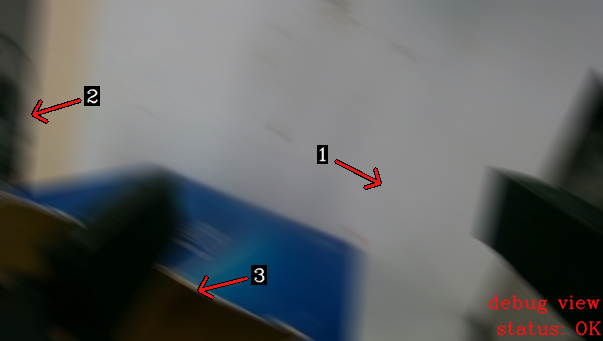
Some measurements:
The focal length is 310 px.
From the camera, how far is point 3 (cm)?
~18.7 centimetres
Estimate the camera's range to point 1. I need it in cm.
~31.1 centimetres
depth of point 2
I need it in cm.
~40.1 centimetres
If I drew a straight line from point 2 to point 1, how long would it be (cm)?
~44.7 centimetres
